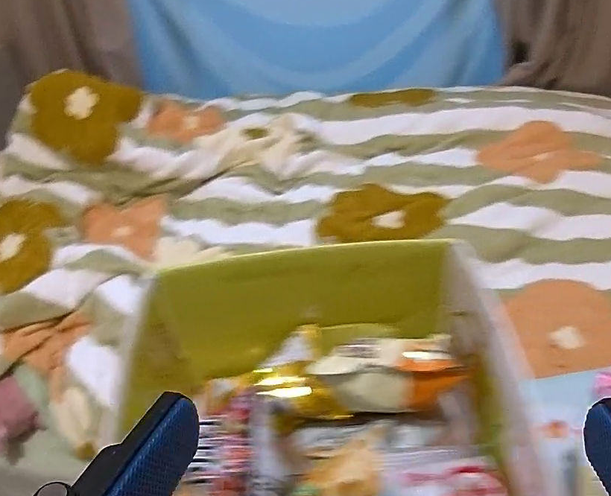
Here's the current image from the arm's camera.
**Question:** checking depth order, the spot at [109, 290] or the spot at [32, 167] nearer the camera?
**Answer:** Between the spot at [109, 290] and the spot at [32, 167], the lens is nearest to the spot at [109, 290].

**Question:** Of the spot at [313, 108] and the spot at [272, 388], which has the smaller depth?
**Answer:** Comparing the spot at [313, 108] and the spot at [272, 388], the smaller distance from the camera belongs to the spot at [272, 388].

**Question:** How far away does the spot at [480, 281] sit from the point where this was shot?
**Answer:** The depth of the spot at [480, 281] is 31.2 cm.

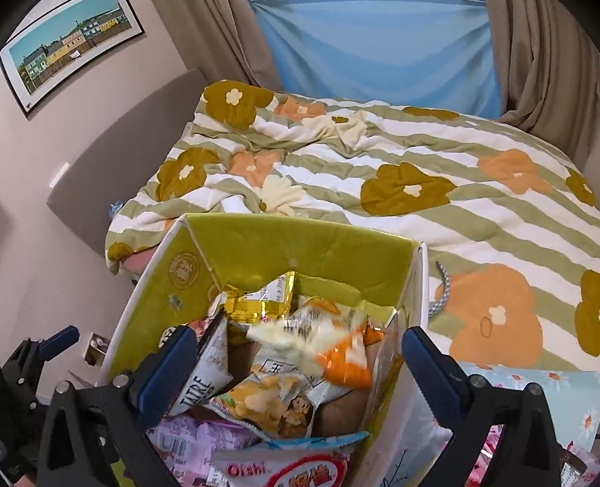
**Question:** checking depth order, the spot at [314, 111] or the spot at [274, 196] nearer the camera?
**Answer:** Between the spot at [314, 111] and the spot at [274, 196], the lens is nearest to the spot at [274, 196].

**Question:** Of the spot at [133, 115] and the spot at [424, 263], which has the smaller depth?
**Answer:** Comparing the spot at [133, 115] and the spot at [424, 263], the smaller distance from the camera belongs to the spot at [424, 263].

**Question:** How far away does the spot at [147, 277] sit from the point where this was shot?
**Answer:** The depth of the spot at [147, 277] is 21.3 cm.

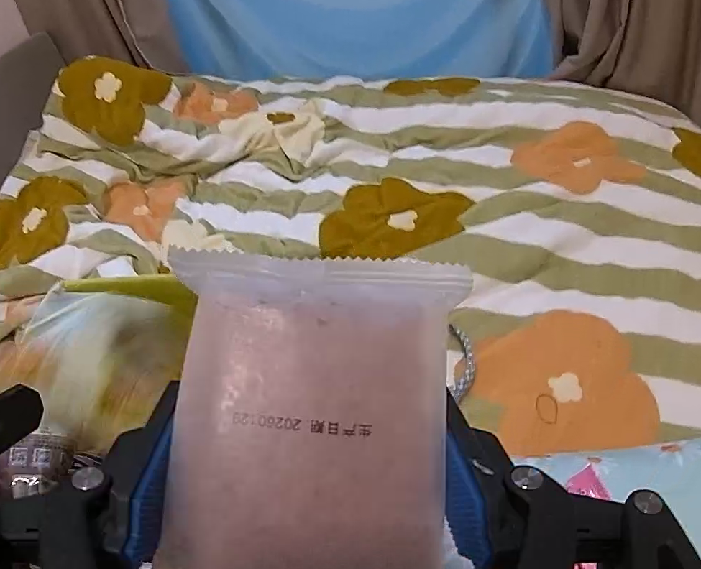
**Question:** checking depth order, the spot at [480, 315] or the spot at [410, 324] nearer the camera?
**Answer:** Between the spot at [480, 315] and the spot at [410, 324], the lens is nearest to the spot at [410, 324].

**Question:** Of the spot at [333, 432] and the spot at [553, 523], which has the smaller depth?
**Answer:** Comparing the spot at [333, 432] and the spot at [553, 523], the smaller distance from the camera belongs to the spot at [553, 523].

**Question:** How far away does the spot at [165, 430] sit from the point where this was shot?
**Answer:** The depth of the spot at [165, 430] is 8.9 cm.

